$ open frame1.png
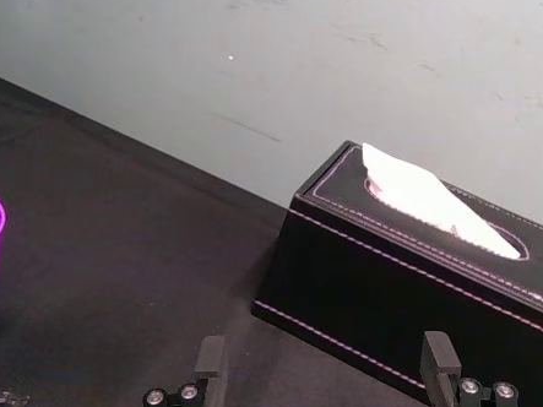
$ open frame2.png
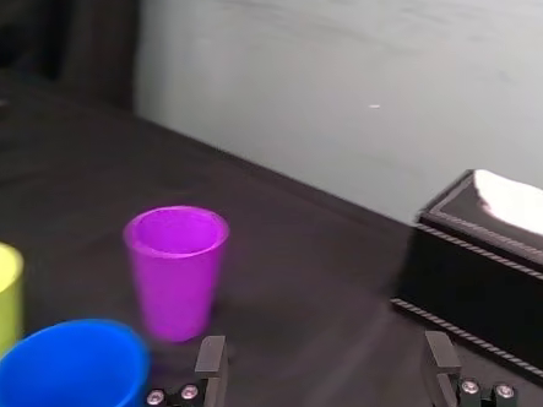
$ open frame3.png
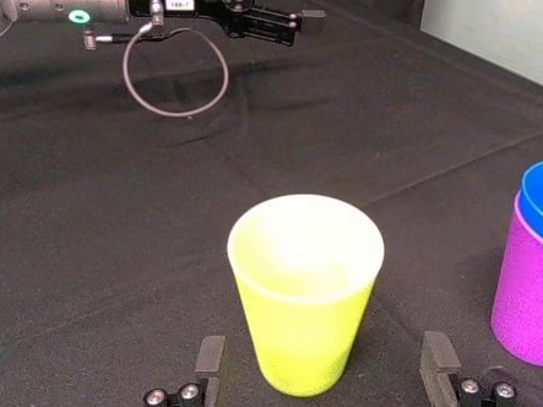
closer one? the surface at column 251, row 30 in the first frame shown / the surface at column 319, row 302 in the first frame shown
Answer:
The surface at column 319, row 302 in the first frame shown.
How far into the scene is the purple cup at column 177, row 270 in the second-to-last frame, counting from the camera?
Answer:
30.8 cm.
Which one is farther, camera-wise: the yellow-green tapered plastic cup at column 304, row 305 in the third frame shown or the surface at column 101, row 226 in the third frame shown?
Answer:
The surface at column 101, row 226 in the third frame shown.
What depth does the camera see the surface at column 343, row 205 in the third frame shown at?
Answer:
21.6 cm.
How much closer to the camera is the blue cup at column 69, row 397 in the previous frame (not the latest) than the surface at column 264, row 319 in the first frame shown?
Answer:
6.6 cm.
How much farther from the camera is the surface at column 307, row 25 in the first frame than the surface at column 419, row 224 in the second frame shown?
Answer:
27.4 cm.
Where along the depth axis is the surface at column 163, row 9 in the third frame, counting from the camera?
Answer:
36.8 cm.
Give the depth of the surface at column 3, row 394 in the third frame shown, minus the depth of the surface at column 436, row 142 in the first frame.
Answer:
-38.8 cm.
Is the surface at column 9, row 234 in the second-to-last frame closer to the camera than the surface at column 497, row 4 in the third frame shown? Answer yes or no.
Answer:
Yes.
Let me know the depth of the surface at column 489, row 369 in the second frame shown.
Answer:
35.3 cm.
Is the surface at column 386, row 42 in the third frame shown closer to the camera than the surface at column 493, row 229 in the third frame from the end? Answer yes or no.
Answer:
No.
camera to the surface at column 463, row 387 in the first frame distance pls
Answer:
14.9 cm.
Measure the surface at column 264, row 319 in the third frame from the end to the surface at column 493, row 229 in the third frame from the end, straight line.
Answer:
16.0 cm.
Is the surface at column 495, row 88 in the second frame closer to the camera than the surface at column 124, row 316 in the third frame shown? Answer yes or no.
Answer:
No.
